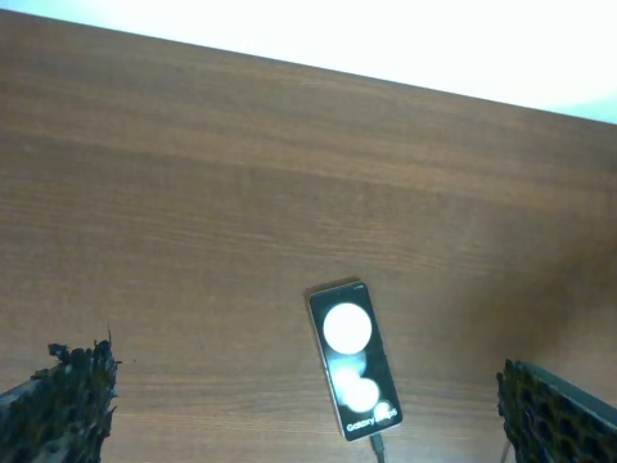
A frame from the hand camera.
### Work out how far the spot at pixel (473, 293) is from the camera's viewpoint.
About 0.519 m

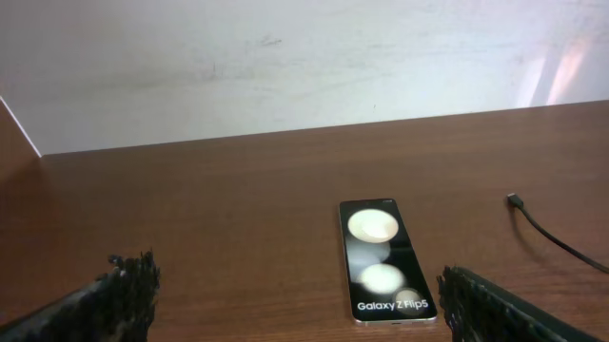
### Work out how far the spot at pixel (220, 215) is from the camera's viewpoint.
About 0.406 m

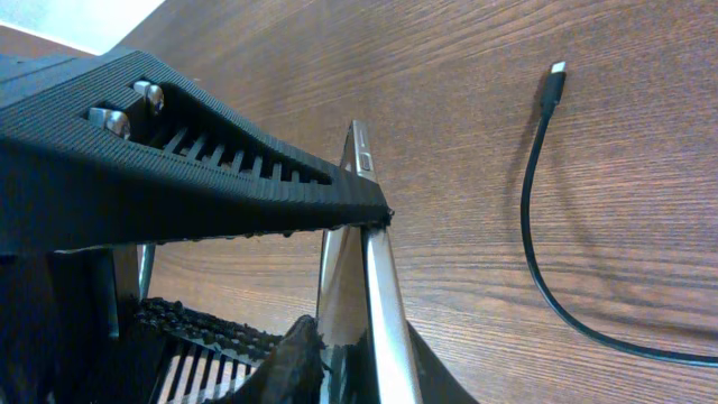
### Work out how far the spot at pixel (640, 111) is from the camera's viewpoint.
About 0.186 m

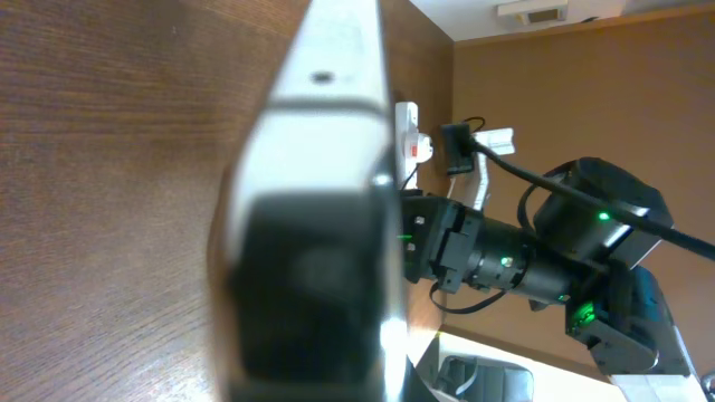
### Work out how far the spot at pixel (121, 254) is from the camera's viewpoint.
About 0.249 m

